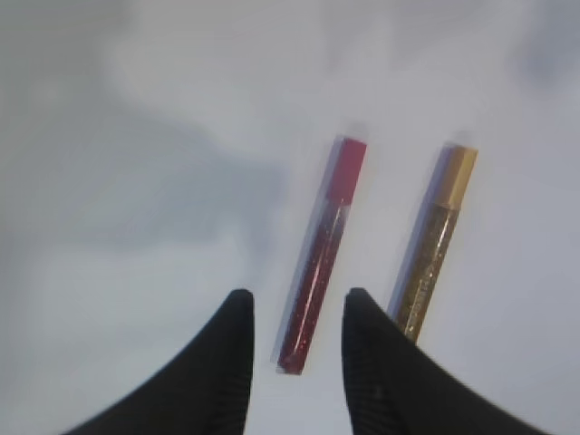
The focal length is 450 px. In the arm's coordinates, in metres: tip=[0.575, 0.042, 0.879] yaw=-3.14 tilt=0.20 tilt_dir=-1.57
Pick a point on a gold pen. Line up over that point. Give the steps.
Gold pen: pixel (435, 239)
Spot straight below the gripper: (295, 227)
Offset right in the image ≈ 0.070 m
Offset up in the image ≈ -0.003 m
Image right, in the arm's axes = (cos(yaw), sin(yaw)) = (cos(-3.14), sin(-3.14)) = (-1.000, -0.002)
Image up, in the arm's axes = (-sin(yaw), cos(yaw)) = (0.002, -1.000)
Move = offset right × image right + offset up × image up = 0.070 × (-1.000, -0.002) + (-0.003) × (0.002, -1.000) = (-0.070, 0.003) m
Goal = tip + move = (0.575, 0.042) + (-0.070, 0.003) = (0.505, 0.045) m
Length of the move = √((-0.070)² + 0.003²) = 0.070 m
Already lined up (within 0.02 m)? 0.070 ≥ 0.02, so no
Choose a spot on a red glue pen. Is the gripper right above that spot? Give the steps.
Red glue pen: pixel (322, 255)
Spot straight below the gripper: (295, 227)
Offset right in the image ≈ 0.013 m
Offset up in the image ≈ -0.012 m
Image right, in the arm's axes = (cos(yaw), sin(yaw)) = (cos(-3.14), sin(-3.14)) = (-1.000, -0.002)
Image up, in the arm's axes = (-sin(yaw), cos(yaw)) = (0.002, -1.000)
Move = offset right × image right + offset up × image up = 0.013 × (-1.000, -0.002) + (-0.012) × (0.002, -1.000) = (-0.013, 0.012) m
Goal = tip + move = (0.575, 0.042) + (-0.013, 0.012) = (0.562, 0.054) m
Length of the move = √((-0.013)² + 0.012²) = 0.018 m
Lined up (within 0.02 m)? 0.018 < 0.02, so yes
